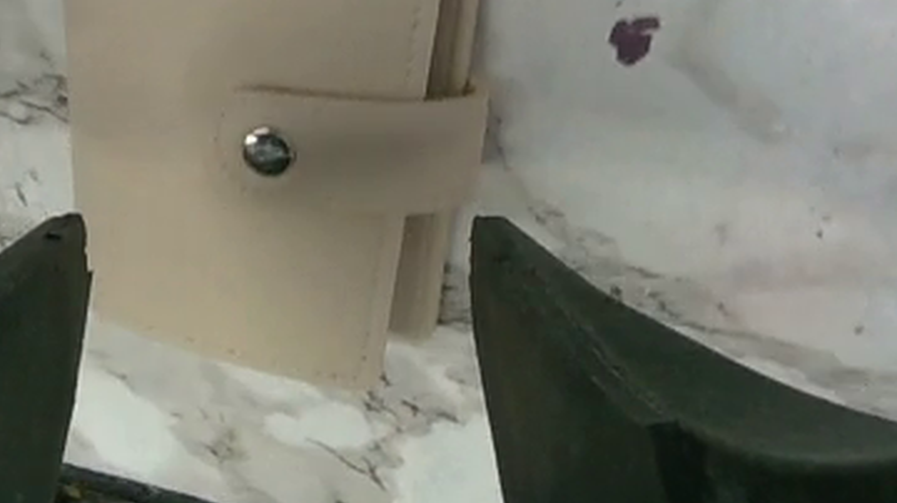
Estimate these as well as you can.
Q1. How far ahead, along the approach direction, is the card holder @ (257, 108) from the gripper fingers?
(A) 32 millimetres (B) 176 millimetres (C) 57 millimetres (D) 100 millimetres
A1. (A) 32 millimetres

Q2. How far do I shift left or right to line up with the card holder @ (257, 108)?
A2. 4 millimetres to the left

